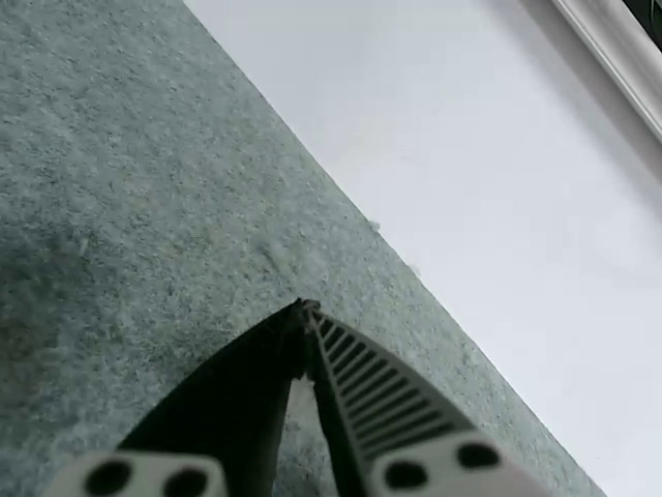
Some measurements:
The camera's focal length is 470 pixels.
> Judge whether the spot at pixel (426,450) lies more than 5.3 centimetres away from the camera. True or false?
True
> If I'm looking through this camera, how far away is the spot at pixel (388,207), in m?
Approx. 0.466 metres
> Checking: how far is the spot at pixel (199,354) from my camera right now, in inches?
Approx. 9.2 inches
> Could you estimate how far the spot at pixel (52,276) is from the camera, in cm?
Approx. 20.2 centimetres
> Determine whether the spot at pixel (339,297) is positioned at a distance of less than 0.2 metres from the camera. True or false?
False
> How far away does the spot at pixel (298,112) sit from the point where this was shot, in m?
Approx. 0.458 metres
